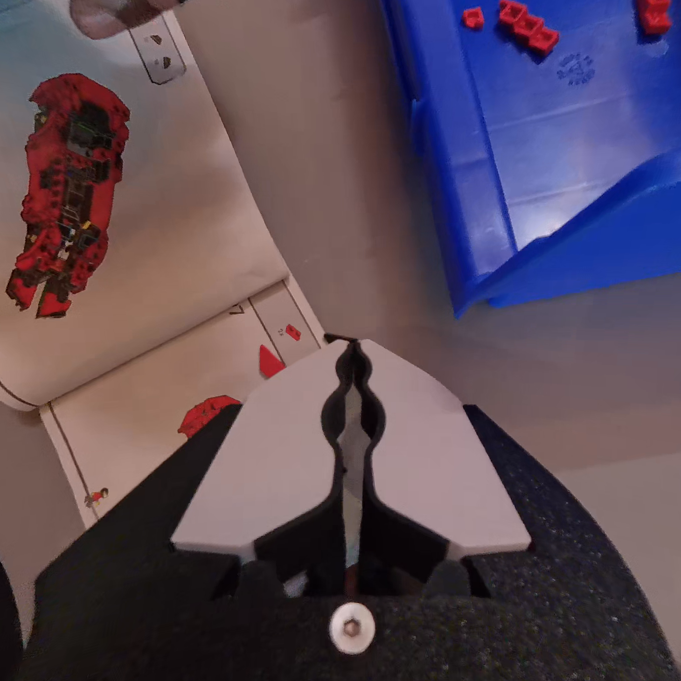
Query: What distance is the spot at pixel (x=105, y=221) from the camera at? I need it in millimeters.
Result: 170 mm
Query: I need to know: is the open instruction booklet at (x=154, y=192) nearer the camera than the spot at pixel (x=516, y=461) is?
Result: No
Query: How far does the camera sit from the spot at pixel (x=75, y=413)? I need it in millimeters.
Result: 168 mm
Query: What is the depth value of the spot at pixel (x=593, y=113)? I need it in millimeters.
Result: 155 mm
